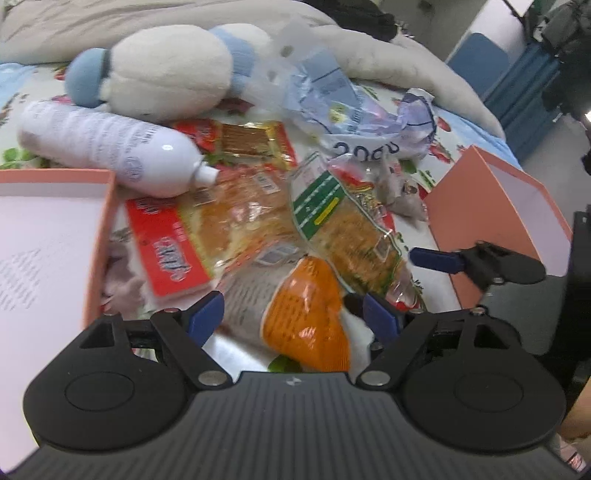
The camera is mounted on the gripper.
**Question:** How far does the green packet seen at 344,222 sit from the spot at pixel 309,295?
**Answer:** 9.5 cm.

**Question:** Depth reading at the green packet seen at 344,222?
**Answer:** 25.0 cm.

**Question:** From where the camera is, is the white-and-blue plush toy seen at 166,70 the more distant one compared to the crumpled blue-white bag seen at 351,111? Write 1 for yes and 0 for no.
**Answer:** 0

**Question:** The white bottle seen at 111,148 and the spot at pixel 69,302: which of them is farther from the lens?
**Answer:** The white bottle seen at 111,148.

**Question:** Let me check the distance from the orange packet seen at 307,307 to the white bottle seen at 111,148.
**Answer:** 19.0 cm.

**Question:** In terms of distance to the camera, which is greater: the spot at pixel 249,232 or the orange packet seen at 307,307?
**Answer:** The spot at pixel 249,232.

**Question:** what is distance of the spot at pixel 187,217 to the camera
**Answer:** 21.7 cm.

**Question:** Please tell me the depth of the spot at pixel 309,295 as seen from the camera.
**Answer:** 17.7 cm.

